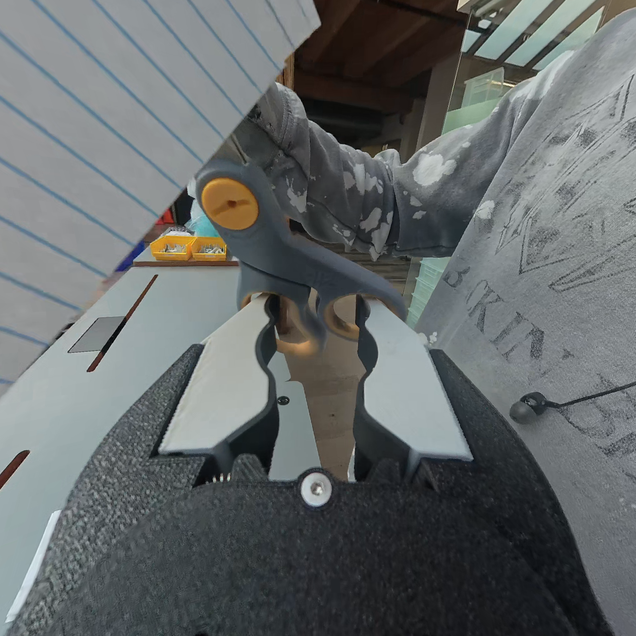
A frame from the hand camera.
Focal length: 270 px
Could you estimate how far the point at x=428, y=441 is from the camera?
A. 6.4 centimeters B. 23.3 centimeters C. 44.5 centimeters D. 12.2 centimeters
A. 6.4 centimeters
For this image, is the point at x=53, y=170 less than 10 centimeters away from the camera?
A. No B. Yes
B. Yes
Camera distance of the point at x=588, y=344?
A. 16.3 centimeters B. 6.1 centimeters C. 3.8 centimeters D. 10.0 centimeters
A. 16.3 centimeters
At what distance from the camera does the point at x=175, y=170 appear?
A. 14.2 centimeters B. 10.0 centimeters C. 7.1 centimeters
C. 7.1 centimeters
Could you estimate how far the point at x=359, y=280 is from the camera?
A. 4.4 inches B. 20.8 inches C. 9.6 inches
A. 4.4 inches
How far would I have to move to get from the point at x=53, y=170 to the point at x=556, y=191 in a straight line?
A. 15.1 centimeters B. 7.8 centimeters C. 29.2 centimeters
C. 29.2 centimeters
